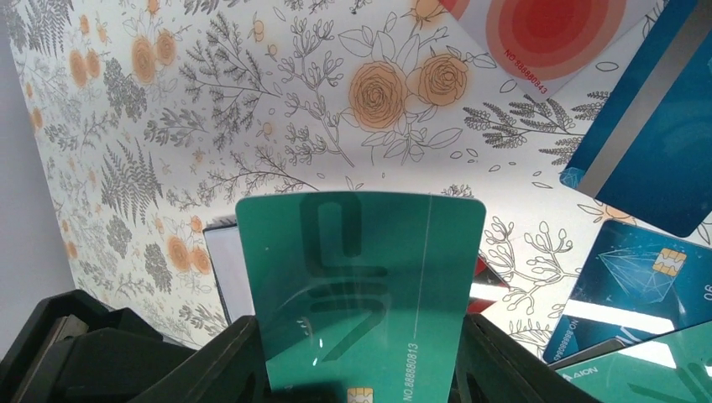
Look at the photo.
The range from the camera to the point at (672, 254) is 15 centimeters.
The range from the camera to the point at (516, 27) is 17 centimeters.
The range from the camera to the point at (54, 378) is 10 centimeters.
